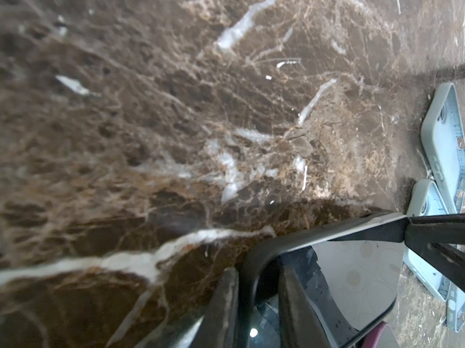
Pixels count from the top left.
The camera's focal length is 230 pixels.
Question: How far forward is the phone at (345, 259), measured from the fingertips along where the gripper points?
[1] 0.6 inches
[2] 1.1 inches
Answer: [2]

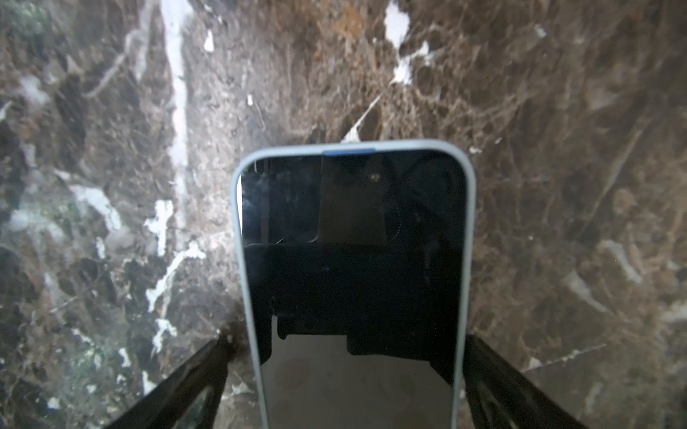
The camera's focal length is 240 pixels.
Question: How far forward is the phone at (354, 219), measured from the fingertips along where the gripper points? [inches]
Answer: 0.4 inches

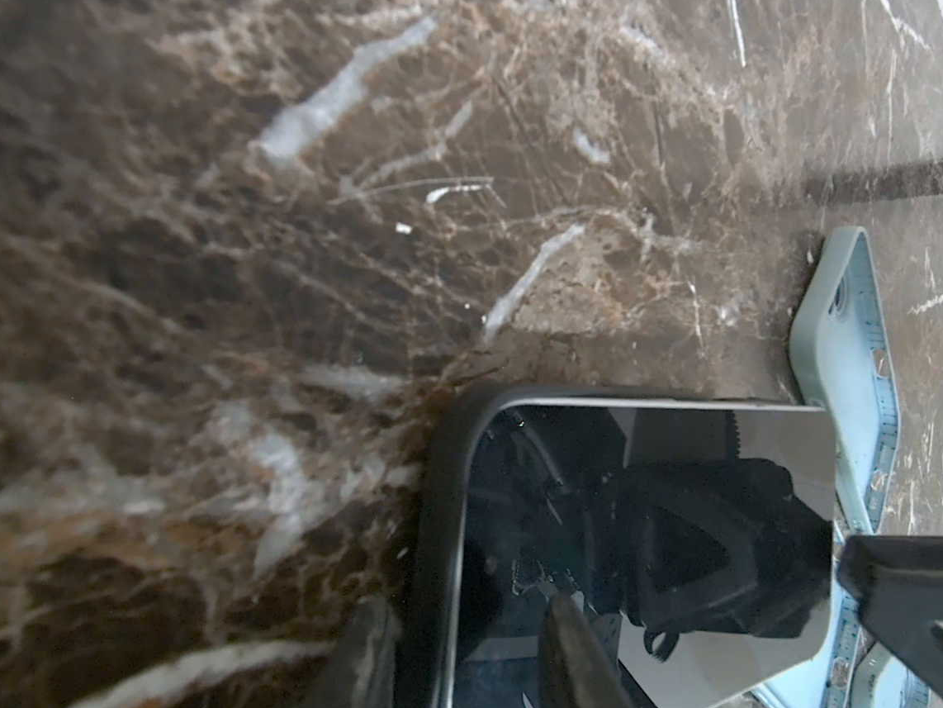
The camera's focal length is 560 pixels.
Question: How far forward is the phone, measured from the fingertips along where the gripper points?
[1] 2.5 inches
[2] 1.3 inches
Answer: [2]

